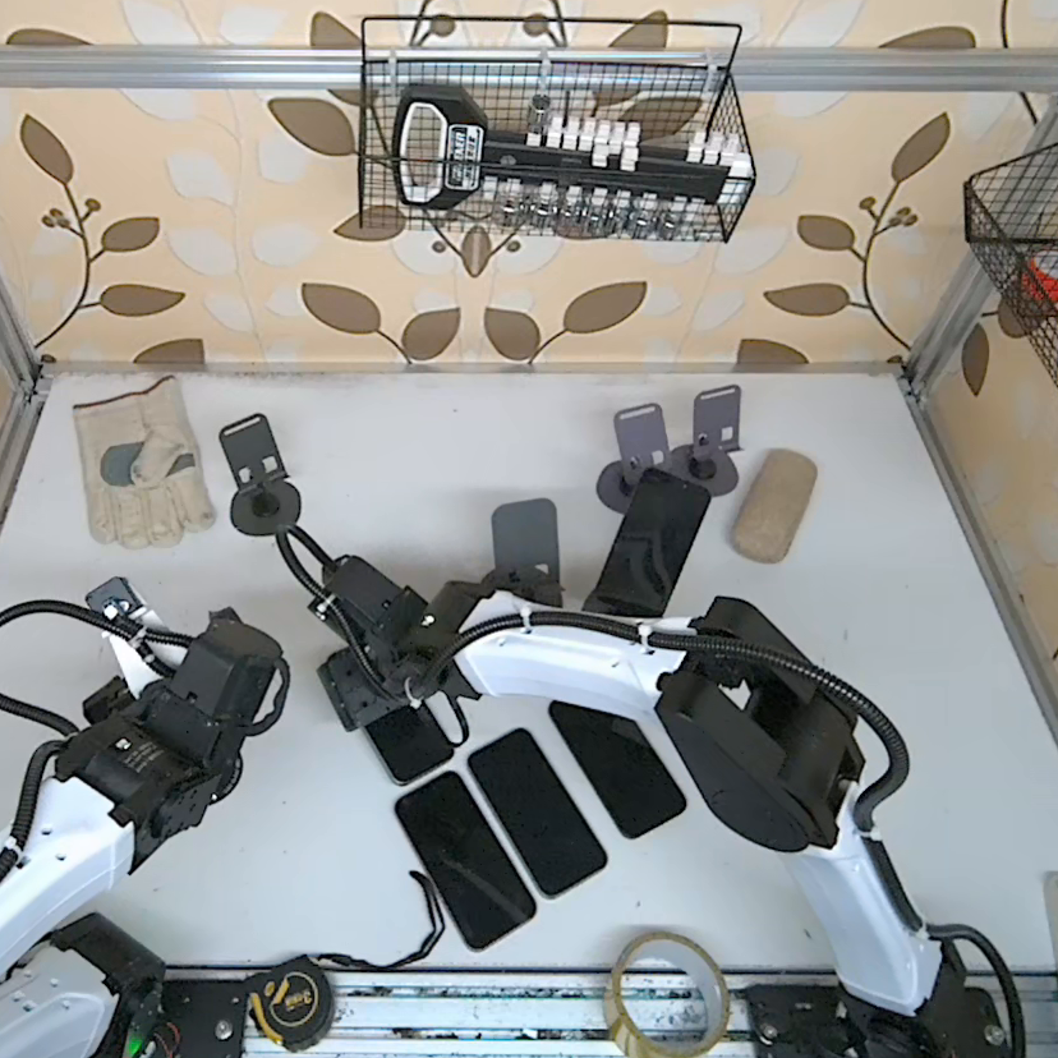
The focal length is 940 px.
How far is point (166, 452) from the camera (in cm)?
112.4
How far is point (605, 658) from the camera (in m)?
0.59
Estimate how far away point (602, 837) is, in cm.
85.3
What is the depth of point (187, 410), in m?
1.19
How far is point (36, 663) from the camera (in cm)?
72.6
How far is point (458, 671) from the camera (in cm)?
67.9
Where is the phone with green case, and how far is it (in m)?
(514, 773), 0.889 m
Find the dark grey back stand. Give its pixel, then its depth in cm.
(266, 501), 109.7 cm
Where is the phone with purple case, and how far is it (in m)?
(465, 863), 1.048 m
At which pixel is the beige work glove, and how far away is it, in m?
(138, 452), 1.127 m
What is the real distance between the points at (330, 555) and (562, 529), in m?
0.25
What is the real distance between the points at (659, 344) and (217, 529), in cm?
61.6
